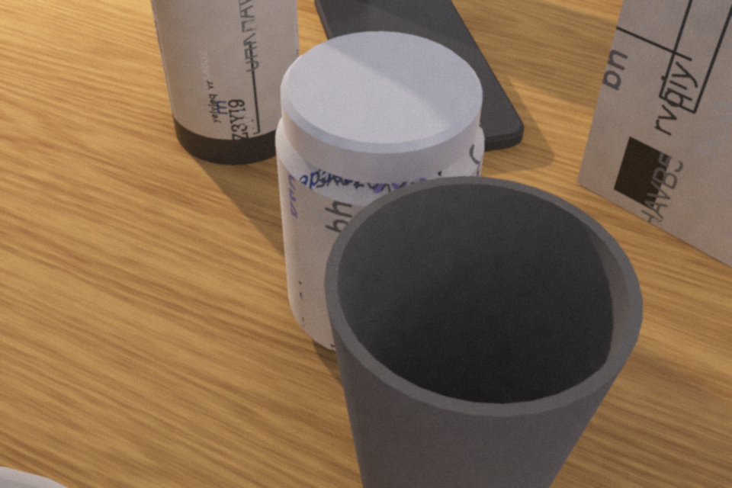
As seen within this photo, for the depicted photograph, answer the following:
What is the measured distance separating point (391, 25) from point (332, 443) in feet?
0.812

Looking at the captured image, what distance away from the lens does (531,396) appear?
0.816ft

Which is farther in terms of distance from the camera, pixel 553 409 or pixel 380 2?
pixel 380 2

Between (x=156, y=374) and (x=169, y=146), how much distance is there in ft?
0.418

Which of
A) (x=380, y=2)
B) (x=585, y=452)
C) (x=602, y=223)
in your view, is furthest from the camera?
(x=380, y=2)

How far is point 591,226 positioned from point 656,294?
138 millimetres

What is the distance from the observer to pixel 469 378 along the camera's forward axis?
263mm

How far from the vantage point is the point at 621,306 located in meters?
0.195

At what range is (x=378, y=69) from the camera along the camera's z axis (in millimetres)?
258

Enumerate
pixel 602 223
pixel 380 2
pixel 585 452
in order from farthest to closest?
pixel 380 2 > pixel 602 223 > pixel 585 452

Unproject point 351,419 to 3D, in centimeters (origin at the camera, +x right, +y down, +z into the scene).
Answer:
(-0.4, 4.5, 21.6)

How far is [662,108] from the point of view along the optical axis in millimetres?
321

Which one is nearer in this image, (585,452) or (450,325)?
(450,325)

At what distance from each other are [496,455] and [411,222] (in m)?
0.066

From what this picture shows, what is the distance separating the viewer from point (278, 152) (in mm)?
260

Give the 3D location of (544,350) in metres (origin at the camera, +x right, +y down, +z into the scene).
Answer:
(0.050, 0.030, 0.237)

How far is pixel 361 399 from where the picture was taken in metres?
0.192

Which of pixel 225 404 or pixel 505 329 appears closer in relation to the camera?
pixel 505 329

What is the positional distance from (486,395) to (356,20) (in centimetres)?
25.3

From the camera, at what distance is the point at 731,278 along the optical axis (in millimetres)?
335

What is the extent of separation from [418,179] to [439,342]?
5.0 centimetres

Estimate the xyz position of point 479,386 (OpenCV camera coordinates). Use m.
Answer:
(0.036, 0.045, 0.264)

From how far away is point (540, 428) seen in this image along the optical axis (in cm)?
17.6
